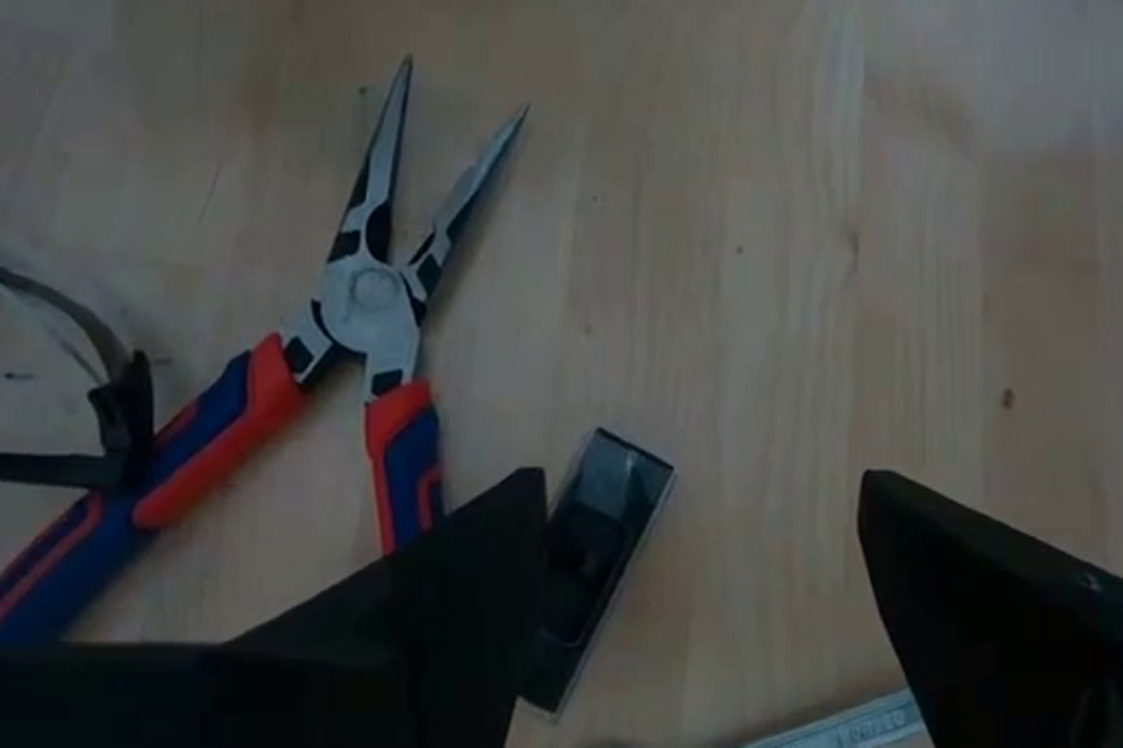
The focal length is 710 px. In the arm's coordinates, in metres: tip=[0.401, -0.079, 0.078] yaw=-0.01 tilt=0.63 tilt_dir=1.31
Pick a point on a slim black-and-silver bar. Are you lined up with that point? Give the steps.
Slim black-and-silver bar: pixel (594, 550)
Spot straight below the gripper: (623, 518)
Error right in the picture ~ -0.007 m
Error up in the picture ~ -0.008 m
Picture right, in the arm's axes = (cos(yaw), sin(yaw)) = (cos(-0.01), sin(-0.01)) = (1.000, -0.010)
Picture up, in the arm's axes = (-sin(yaw), cos(yaw)) = (0.010, 1.000)
Move = error right * picture right + error up * picture up = -0.007 * (1.000, -0.010) + (-0.008) * (0.010, 1.000) = (-0.007, -0.008) m
Goal = tip + move = (0.401, -0.079) + (-0.007, -0.008) = (0.394, -0.087) m
Distance to move = sqrt((-0.007)**2 + (-0.008)**2) = 0.011 m
Lined up (within 0.02 m)? 0.011 < 0.02, so yes
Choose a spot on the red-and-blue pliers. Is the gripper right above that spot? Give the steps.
Red-and-blue pliers: pixel (369, 306)
Spot straight below the gripper: (623, 518)
Error right in the picture ~ -0.063 m
Error up in the picture ~ 0.048 m
Picture right, in the arm's axes = (cos(yaw), sin(yaw)) = (cos(-0.01), sin(-0.01)) = (1.000, -0.010)
Picture up, in the arm's axes = (-sin(yaw), cos(yaw)) = (0.010, 1.000)
Move = error right * picture right + error up * picture up = -0.063 * (1.000, -0.010) + 0.048 * (0.010, 1.000) = (-0.063, 0.049) m
Goal = tip + move = (0.401, -0.079) + (-0.063, 0.049) = (0.338, -0.030) m
Distance to move = sqrt((-0.063)**2 + 0.049**2) = 0.080 m
Lined up (within 0.02 m)? 0.080 >= 0.02, so no
